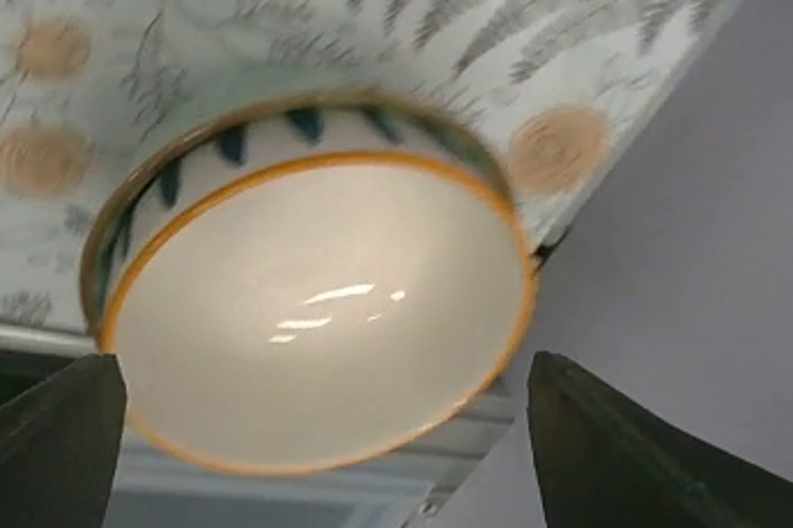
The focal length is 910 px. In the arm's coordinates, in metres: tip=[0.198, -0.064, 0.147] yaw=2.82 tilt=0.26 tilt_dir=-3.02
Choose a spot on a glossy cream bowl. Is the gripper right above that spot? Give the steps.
Glossy cream bowl: pixel (309, 278)
Going straight down, the gripper lands at: (245, 103)
Gap right in the image: about 0.016 m
Gap up in the image: about -0.075 m
Image right, in the arm's axes = (cos(yaw), sin(yaw)) = (cos(2.82), sin(2.82)) = (-0.949, 0.316)
Image up, in the arm's axes = (-sin(yaw), cos(yaw)) = (-0.316, -0.949)
Move = gap right * image right + gap up * image up = 0.016 * (-0.949, 0.316) + (-0.075) * (-0.316, -0.949) = (0.009, 0.076) m
Goal = tip + move = (0.198, -0.064) + (0.009, 0.076) = (0.207, 0.012) m
Distance to move = sqrt(0.009^2 + 0.076^2) = 0.077 m
Lined up (within 0.02 m)? 0.077 >= 0.02, so no
